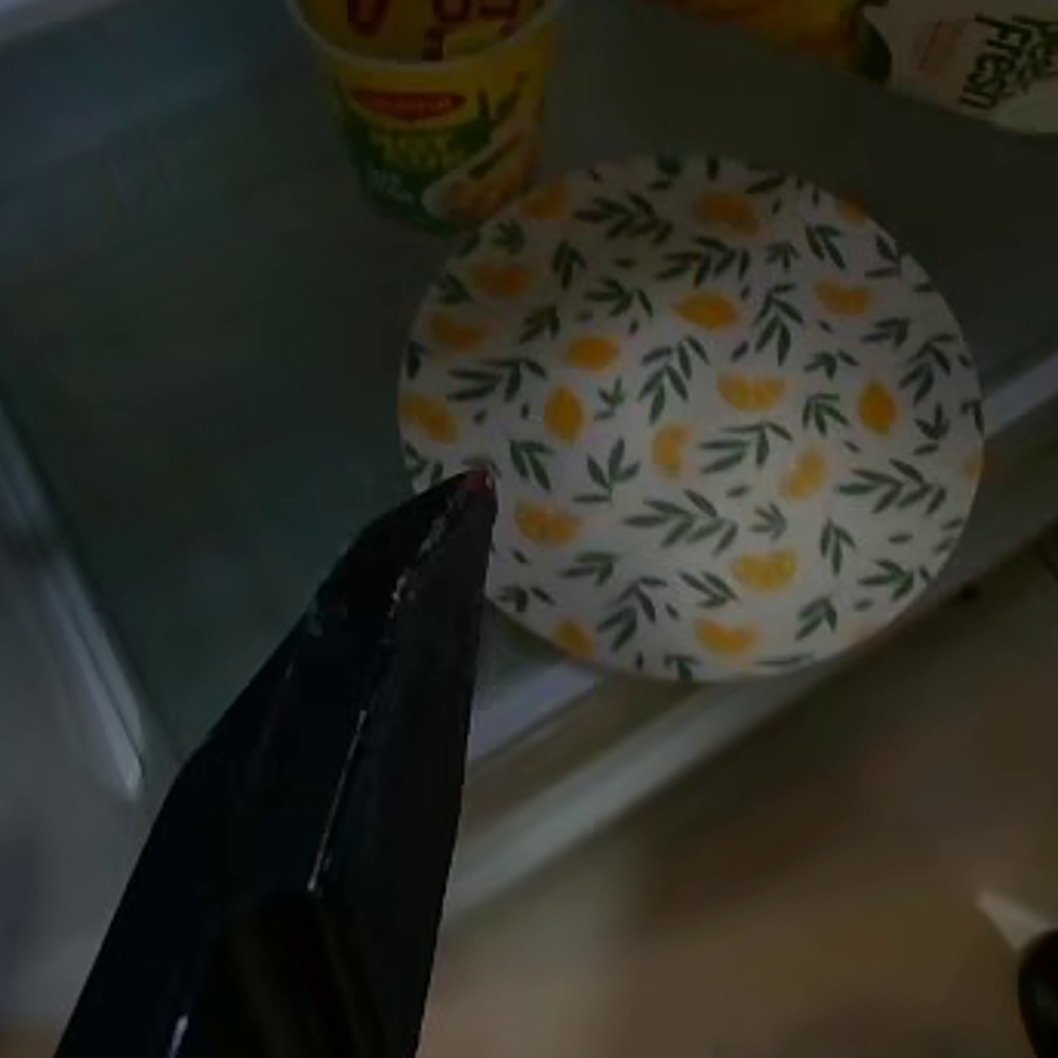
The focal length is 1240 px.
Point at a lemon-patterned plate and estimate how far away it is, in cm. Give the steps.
Location: (708, 379)
Opposite edges: (544, 190), (848, 645)
Size in pixels = √((848 − 544)² + (645 − 190)²) = 547 px
True size ≈ 13.4 cm
Depth = focal length × true size ÷ size in pixels = 1240 × 13.4 ÷ 547 = 30.4 cm
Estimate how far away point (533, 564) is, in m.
0.279
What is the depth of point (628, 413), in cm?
29.6
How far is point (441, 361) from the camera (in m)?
0.294
